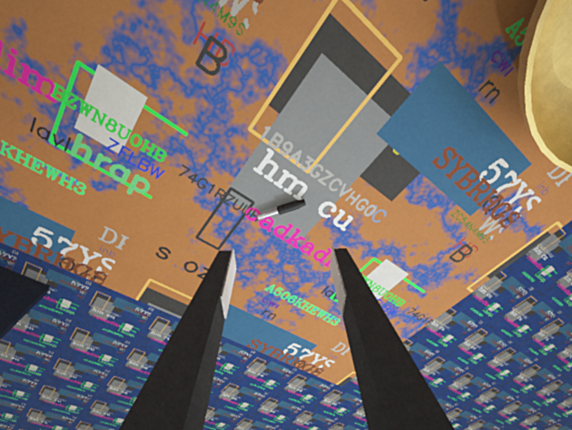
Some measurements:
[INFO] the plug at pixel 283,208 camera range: 0.7 feet
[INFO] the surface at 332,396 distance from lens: 5.9 feet
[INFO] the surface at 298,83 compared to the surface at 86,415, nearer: the surface at 298,83
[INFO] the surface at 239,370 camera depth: 5.3 feet
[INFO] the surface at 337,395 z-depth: 5.8 feet
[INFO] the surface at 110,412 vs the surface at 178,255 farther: the surface at 110,412
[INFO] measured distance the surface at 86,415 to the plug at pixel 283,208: 7.9 feet
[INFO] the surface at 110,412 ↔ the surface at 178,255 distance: 7.4 feet
